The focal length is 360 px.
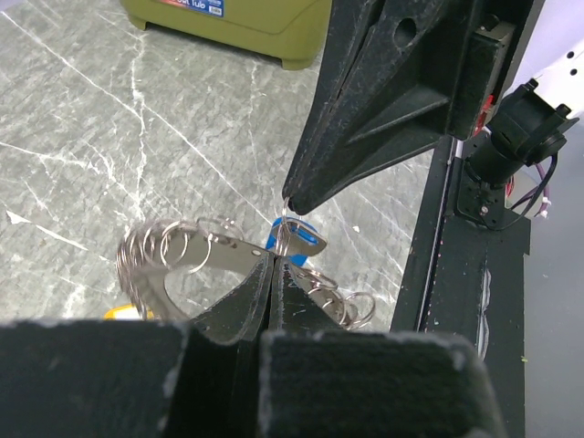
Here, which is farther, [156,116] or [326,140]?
[156,116]

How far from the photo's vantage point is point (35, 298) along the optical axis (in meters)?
0.340

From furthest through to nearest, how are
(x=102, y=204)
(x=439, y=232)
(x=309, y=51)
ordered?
(x=309, y=51), (x=439, y=232), (x=102, y=204)

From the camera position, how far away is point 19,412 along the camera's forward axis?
0.029 m

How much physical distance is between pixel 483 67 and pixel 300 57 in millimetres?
501

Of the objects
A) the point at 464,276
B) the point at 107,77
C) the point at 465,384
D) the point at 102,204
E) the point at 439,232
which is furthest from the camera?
the point at 107,77

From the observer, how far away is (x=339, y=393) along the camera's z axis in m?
0.030

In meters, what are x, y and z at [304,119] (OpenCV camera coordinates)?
(0.021, -0.154, 0.543)

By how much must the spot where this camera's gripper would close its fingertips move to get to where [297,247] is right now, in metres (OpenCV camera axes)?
(0.009, -0.006, 0.006)

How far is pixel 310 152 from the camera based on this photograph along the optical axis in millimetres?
144

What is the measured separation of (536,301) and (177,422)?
521 mm

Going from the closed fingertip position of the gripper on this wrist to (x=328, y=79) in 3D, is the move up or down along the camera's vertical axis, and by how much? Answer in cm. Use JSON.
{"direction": "up", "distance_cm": 7.2}

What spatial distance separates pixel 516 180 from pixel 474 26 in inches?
20.44

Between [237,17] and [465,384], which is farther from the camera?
[237,17]

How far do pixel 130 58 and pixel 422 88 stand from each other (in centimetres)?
53.4

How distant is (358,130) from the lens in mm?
144

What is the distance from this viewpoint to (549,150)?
0.425 meters

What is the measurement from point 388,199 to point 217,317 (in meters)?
0.437

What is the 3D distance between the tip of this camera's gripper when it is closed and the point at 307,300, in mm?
55

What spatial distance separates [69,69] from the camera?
1.672 ft

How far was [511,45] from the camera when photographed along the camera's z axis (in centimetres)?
13.1

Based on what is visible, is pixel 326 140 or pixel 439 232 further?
pixel 439 232

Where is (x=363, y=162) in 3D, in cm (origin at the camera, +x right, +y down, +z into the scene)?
(3.3, -2.6, 16.1)

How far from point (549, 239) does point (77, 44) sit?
0.757 meters

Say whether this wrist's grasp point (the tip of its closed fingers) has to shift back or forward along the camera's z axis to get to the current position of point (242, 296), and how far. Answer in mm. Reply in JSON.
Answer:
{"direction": "back", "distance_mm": 51}

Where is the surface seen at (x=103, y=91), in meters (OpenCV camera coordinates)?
(-0.264, -0.183, 0.499)

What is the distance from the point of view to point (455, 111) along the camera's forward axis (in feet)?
0.501
